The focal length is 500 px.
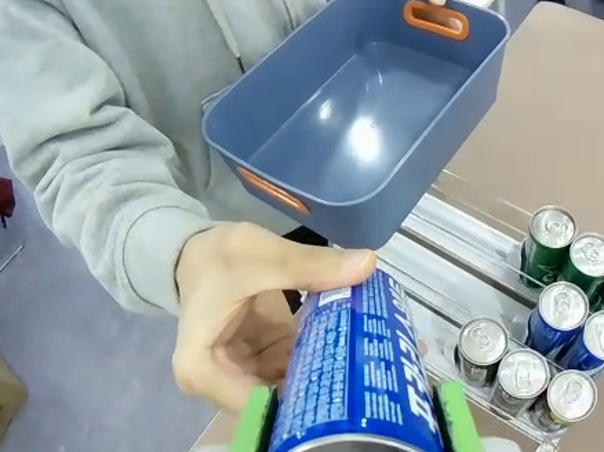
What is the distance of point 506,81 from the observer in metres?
0.774

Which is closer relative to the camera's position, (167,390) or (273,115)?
(273,115)

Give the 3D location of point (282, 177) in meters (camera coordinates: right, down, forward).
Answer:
(-0.021, -0.051, 0.516)

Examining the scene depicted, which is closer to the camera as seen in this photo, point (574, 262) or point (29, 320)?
point (574, 262)

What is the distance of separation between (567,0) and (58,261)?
108.47 inches

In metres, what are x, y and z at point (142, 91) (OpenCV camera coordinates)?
(-0.164, -0.137, 0.479)

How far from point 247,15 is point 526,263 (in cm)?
42.7

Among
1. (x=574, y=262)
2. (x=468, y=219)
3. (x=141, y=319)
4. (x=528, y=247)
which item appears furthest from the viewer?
(x=141, y=319)

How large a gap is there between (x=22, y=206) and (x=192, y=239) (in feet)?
8.312

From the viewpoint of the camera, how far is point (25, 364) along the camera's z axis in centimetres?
185.3

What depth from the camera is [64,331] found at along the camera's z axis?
74.01 inches

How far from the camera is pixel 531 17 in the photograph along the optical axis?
2.774 feet

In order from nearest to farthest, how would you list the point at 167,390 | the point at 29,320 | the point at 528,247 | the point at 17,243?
1. the point at 528,247
2. the point at 167,390
3. the point at 29,320
4. the point at 17,243

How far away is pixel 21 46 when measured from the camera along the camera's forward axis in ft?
1.207

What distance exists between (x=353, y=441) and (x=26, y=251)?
8.157 feet

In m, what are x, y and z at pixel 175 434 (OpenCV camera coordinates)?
(-0.439, 0.693, 1.538)

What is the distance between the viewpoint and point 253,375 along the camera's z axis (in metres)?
0.231

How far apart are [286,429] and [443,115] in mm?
349

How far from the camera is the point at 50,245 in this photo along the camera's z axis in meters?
2.145

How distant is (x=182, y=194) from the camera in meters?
0.359

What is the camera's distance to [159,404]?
160.8 centimetres

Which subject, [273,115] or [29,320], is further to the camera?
[29,320]

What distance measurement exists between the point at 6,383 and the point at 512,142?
6.345 ft
